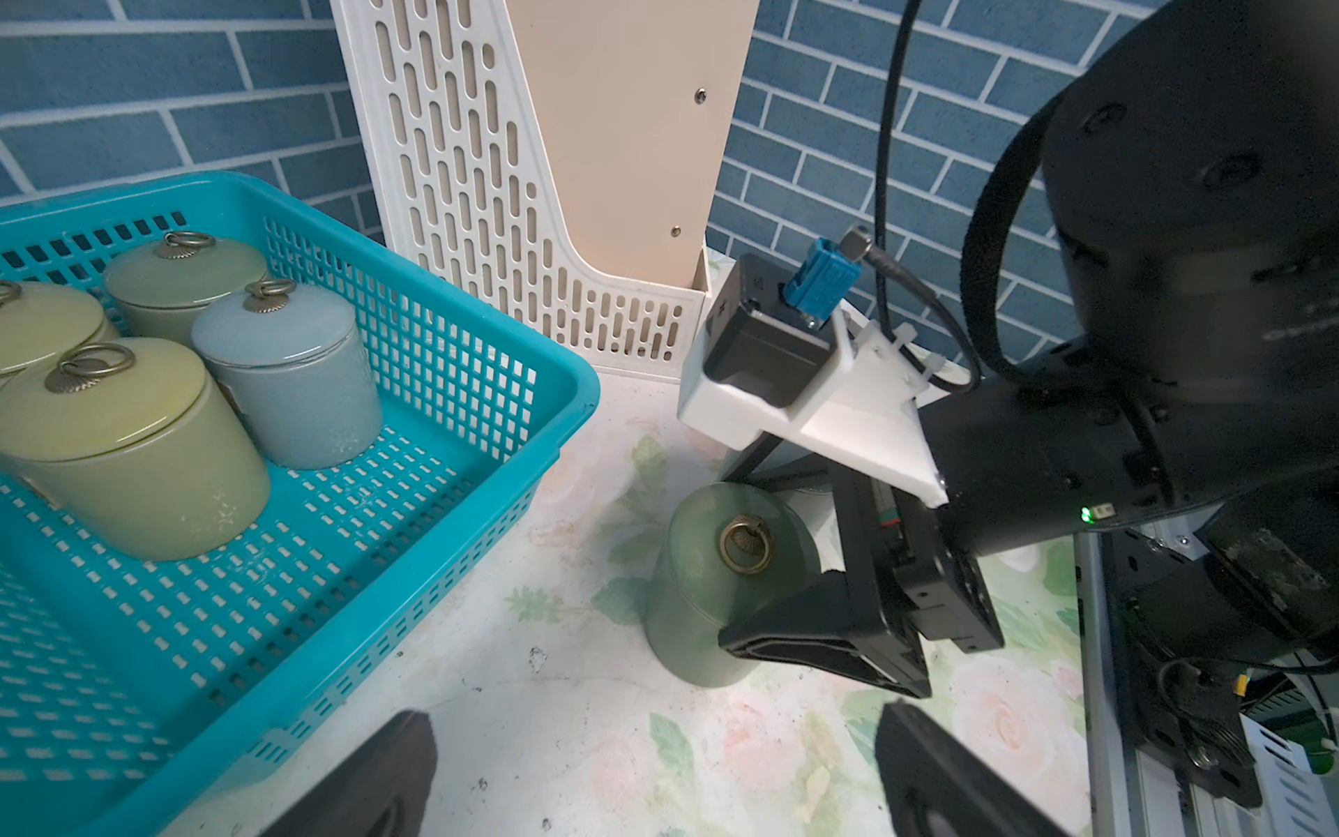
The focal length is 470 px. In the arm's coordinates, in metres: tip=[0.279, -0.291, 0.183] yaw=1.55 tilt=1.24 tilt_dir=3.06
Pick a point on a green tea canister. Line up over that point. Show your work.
Green tea canister: pixel (695, 580)
Going straight down, the gripper lands at: (591, 835)
Gap right in the picture ≈ 0.035 m
Gap up in the picture ≈ 0.080 m
Picture right, in the arm's axes = (cos(yaw), sin(yaw)) = (cos(1.55), sin(1.55)) = (0.021, 1.000)
Picture up, in the arm's axes = (-sin(yaw), cos(yaw)) = (-1.000, 0.021)
Move = gap right × picture right + gap up × picture up = 0.035 × (0.021, 1.000) + 0.080 × (-1.000, 0.021) = (-0.079, 0.037) m
Goal = tip + move = (0.279, -0.291) + (-0.079, 0.037) = (0.200, -0.254) m
Length of the move = √((-0.079)² + 0.037²) = 0.087 m
Lined up before the move (within 0.02 m)? 0.087 ≥ 0.02, so no
